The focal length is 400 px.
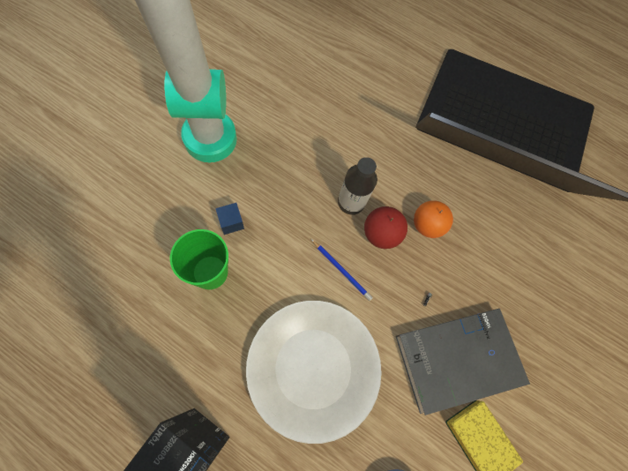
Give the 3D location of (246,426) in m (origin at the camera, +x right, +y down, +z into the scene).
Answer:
(-0.106, 0.297, 0.625)

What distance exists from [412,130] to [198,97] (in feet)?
1.432

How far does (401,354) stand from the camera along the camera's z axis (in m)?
0.680

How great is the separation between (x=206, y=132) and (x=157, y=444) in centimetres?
49.0

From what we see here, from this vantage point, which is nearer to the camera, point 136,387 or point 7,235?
point 136,387

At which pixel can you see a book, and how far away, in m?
(461,361), 0.662 m

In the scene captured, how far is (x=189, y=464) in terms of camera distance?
0.434 m

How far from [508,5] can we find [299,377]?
37.99 inches

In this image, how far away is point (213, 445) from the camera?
0.511 m

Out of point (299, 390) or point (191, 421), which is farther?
point (299, 390)

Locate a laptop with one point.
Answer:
(514, 123)

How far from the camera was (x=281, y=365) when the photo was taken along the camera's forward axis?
655 mm

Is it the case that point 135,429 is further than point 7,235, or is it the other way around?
point 7,235

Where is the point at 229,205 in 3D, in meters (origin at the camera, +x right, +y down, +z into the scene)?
(-0.148, -0.052, 0.700)

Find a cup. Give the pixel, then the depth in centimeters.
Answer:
[200, 258], 69.5 centimeters

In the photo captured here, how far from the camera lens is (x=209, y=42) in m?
0.856

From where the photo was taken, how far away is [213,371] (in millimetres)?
647

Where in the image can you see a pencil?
[343, 271]

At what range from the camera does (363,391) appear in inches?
25.36

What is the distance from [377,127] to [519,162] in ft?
0.889

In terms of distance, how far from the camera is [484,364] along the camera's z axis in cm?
66.3
